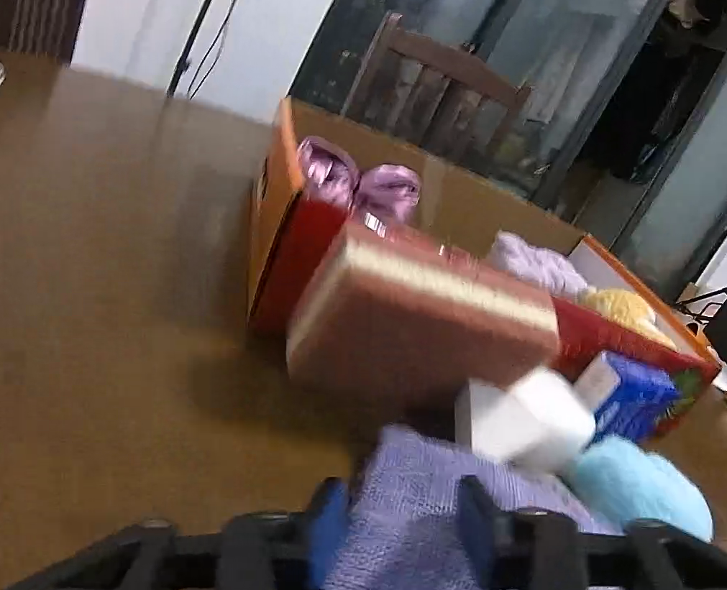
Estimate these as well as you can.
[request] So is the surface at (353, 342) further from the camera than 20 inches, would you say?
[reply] No
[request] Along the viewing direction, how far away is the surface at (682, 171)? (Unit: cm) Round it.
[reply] 230
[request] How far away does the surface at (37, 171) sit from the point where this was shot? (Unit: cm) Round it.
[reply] 29
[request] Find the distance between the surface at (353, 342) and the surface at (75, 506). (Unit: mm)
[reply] 117
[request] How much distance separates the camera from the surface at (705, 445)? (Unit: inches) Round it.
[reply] 15
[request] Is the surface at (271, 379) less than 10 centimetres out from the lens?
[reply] No
